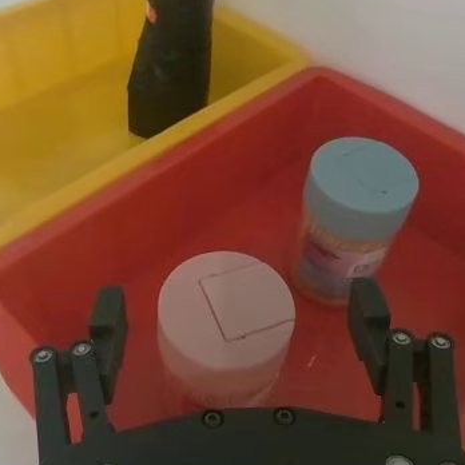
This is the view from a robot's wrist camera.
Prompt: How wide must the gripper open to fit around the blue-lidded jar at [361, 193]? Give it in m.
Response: The blue-lidded jar at [361, 193]: about 0.042 m.

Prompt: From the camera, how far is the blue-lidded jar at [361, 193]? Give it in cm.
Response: 22.6 cm from the camera.

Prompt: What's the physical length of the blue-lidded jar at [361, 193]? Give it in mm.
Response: Maybe 87 mm.

